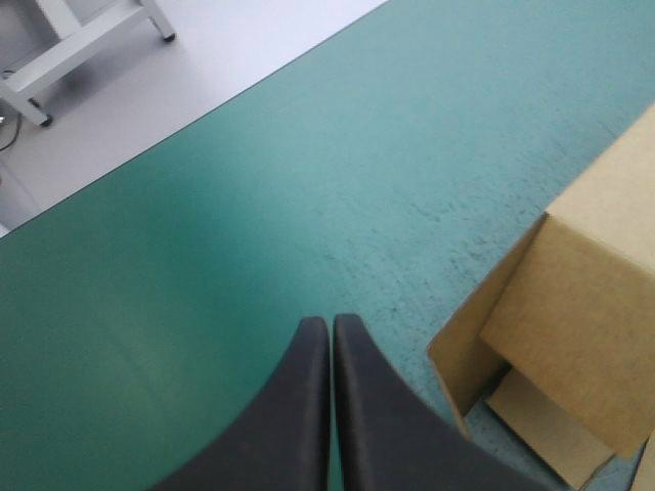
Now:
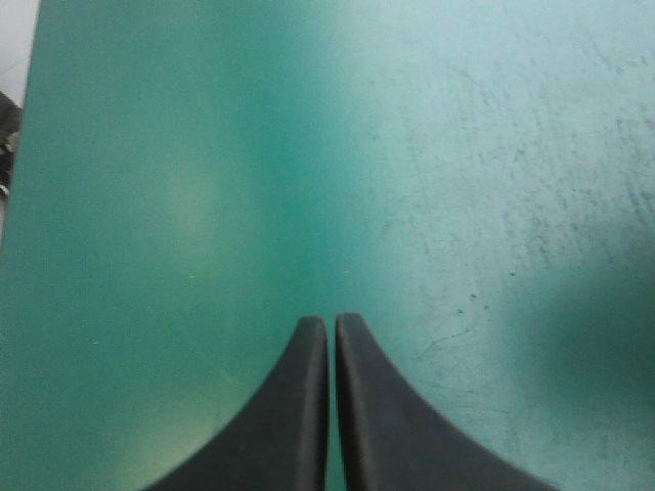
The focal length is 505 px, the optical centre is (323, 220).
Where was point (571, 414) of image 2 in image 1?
out of view
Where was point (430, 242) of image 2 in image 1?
hidden
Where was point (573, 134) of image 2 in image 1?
[422, 281]
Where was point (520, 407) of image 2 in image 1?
out of view
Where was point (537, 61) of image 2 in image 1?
[376, 229]
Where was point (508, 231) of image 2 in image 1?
hidden
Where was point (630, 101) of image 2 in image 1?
[452, 240]
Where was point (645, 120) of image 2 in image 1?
[467, 252]
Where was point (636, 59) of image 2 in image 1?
[444, 205]
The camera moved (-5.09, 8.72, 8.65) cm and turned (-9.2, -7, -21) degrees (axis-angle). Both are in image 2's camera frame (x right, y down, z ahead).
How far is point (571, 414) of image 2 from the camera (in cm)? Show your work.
Same point in image 1: out of view, so can't triangulate
Estimated depth ≈ 31.0 cm
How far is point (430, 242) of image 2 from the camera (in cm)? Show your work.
Same point in image 1: hidden, so can't triangulate
Estimated depth ≈ 36.6 cm
